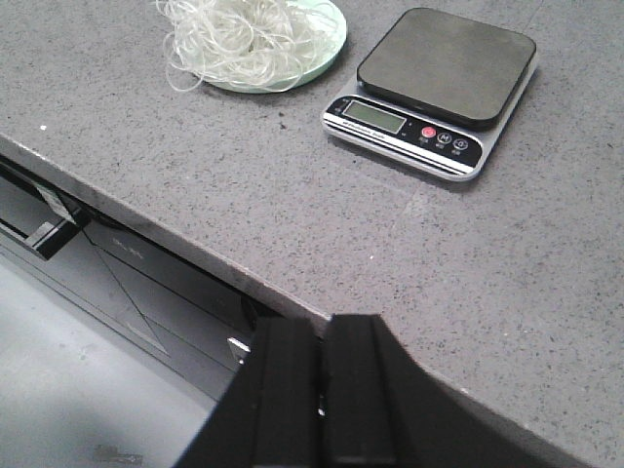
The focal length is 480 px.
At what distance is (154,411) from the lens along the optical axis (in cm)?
116.3

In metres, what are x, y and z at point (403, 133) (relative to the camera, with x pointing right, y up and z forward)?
(0.082, 0.078, 0.417)

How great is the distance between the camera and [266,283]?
35.8 cm

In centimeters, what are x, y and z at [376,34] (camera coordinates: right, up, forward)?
(7.6, 21.1, 54.3)

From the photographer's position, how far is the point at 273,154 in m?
0.436

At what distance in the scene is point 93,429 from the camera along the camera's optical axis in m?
1.144

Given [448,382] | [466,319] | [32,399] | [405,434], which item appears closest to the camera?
[405,434]

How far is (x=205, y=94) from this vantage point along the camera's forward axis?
0.490 m

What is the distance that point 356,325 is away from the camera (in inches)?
4.14

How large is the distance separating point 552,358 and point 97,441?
1.122 metres

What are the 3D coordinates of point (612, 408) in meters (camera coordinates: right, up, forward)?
(0.188, -0.115, 0.299)

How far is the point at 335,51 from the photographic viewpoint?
1.608 feet

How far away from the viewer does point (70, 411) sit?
1.171 m

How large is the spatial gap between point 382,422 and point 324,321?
10.48 inches

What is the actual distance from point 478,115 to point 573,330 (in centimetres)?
18.5

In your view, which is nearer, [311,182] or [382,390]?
[382,390]

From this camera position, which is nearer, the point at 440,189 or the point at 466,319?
the point at 466,319

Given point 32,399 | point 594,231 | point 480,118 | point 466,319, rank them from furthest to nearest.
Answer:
point 32,399 → point 480,118 → point 594,231 → point 466,319

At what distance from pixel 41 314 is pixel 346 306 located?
1.257 metres

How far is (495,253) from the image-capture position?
0.367m

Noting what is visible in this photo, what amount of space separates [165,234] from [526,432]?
29.6cm

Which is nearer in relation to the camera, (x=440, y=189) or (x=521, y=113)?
(x=440, y=189)
